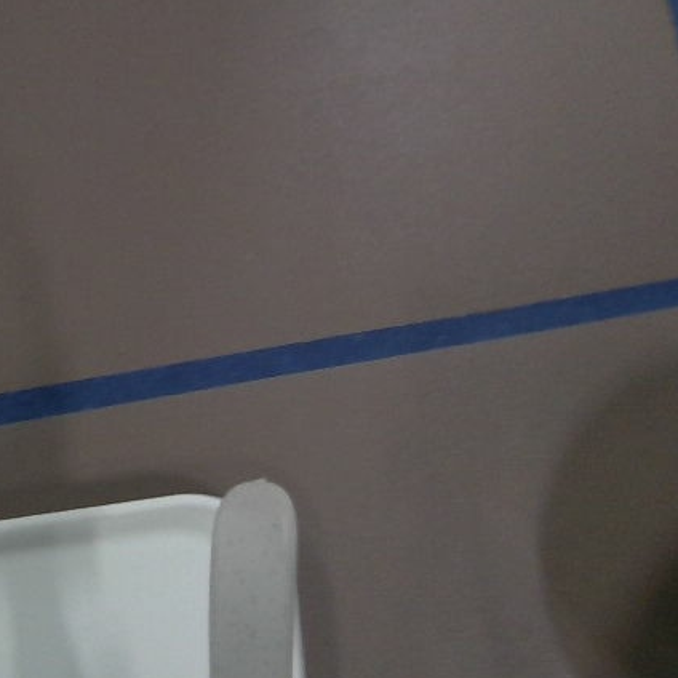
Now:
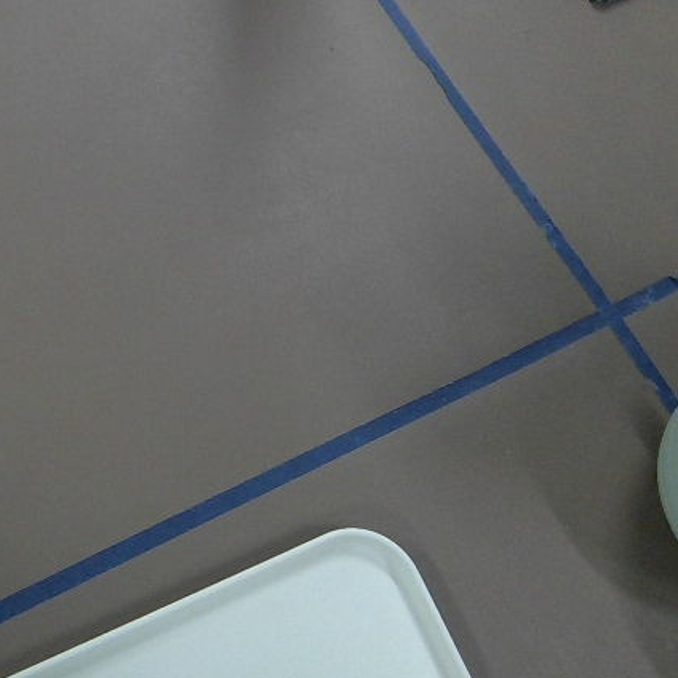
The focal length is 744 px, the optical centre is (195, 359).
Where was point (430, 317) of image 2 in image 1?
[462, 207]
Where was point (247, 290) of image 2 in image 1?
[189, 82]
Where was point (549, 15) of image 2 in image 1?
out of view
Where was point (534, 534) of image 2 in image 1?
[500, 577]
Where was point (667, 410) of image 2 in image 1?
out of view
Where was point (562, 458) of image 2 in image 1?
[583, 476]
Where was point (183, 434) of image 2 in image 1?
[17, 279]
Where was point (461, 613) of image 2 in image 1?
[349, 659]
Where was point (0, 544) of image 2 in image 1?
out of view
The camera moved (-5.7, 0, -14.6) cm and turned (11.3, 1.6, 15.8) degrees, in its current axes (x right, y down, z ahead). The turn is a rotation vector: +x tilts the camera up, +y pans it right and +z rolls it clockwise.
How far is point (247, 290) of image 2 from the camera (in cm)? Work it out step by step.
In image 1: (189, 82)
Lens distortion: small
With the camera's turn undone = (189, 82) rotated by (-11.3, -1.6, -15.8) degrees = (117, 252)
Disparity in x = 117 − 247 = -130 px
Pixels from centre = 117 − 195 = -78 px
Depth = (focal length × move right − pixels from centre × move ahead) / disparity = (744 × (-5.7) − (-78) × (-14.6)) / (-130) = (-4240.8 − 1138.8) / (-130) = -5379.6 / (-130) = 41.4 cm
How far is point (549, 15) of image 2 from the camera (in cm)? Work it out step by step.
In image 1: out of view, so can't triangulate
Depth by eye ≈ 48.7 cm
